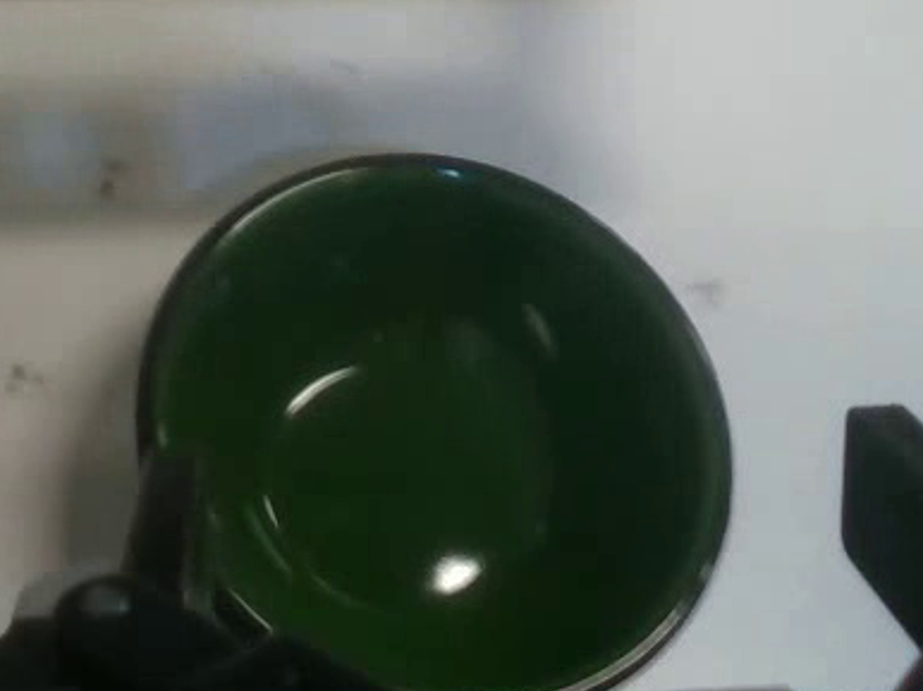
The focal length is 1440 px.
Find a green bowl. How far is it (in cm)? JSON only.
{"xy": [441, 424], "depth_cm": 42.5}
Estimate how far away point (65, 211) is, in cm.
45.2
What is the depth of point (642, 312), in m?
0.399
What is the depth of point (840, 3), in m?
0.528
